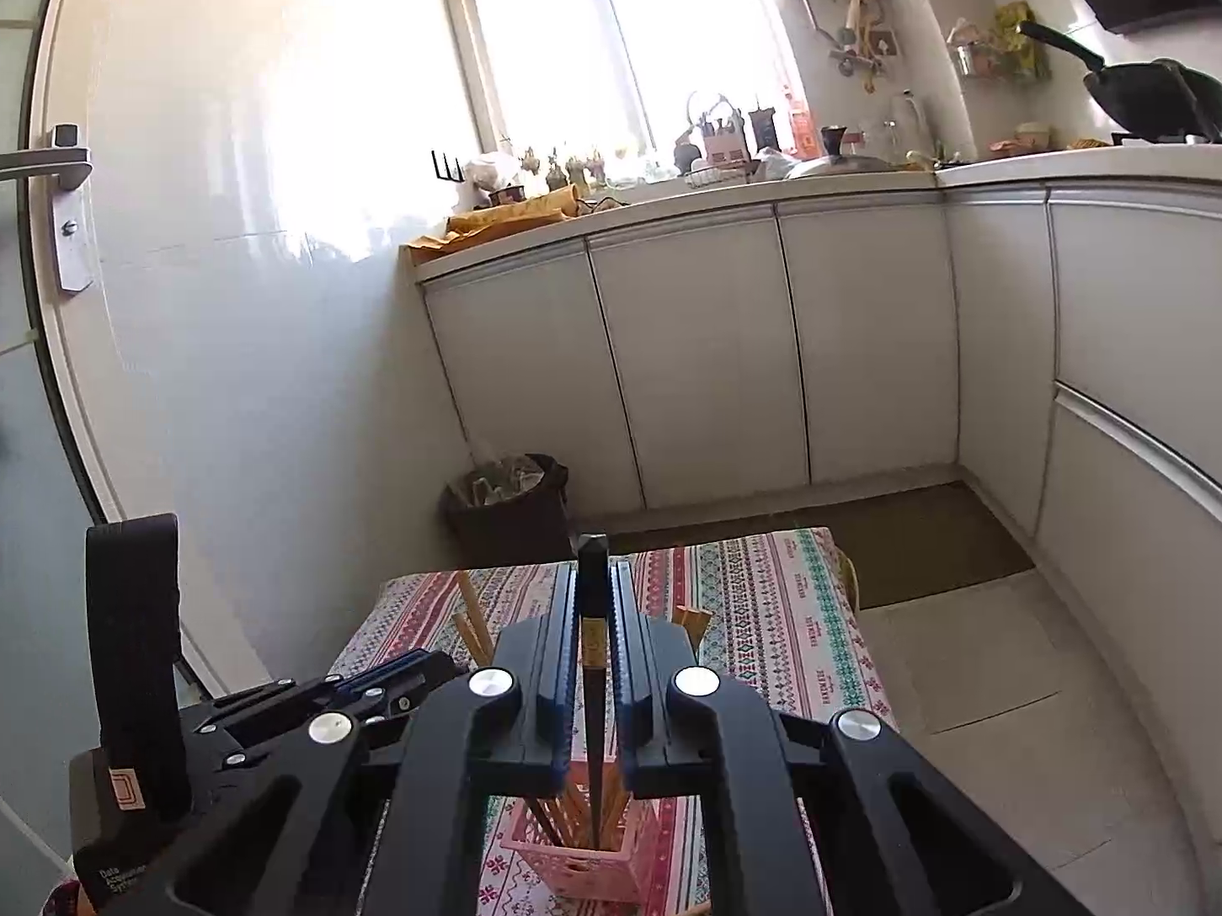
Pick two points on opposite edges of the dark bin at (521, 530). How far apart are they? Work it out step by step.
Real size ≈ 25.5 cm
Edge pixels: (442, 515), (565, 505)
Size in pixels = √((565 − 442)² + (515 − 505)²) = 123 px
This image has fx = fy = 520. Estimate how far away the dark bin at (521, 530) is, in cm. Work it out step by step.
Distance from the camera = focal length × real size / size in pixels = 520 × 25.5 / 123 = 107.8 cm
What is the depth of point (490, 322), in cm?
109.7
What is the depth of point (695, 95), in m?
1.321
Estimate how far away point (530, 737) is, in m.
0.068
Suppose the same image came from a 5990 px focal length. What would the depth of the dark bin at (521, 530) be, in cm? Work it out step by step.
Distance from the camera = focal length × real size / size in pixels = 5990 × 25.5 / 123 = 1241.8 cm
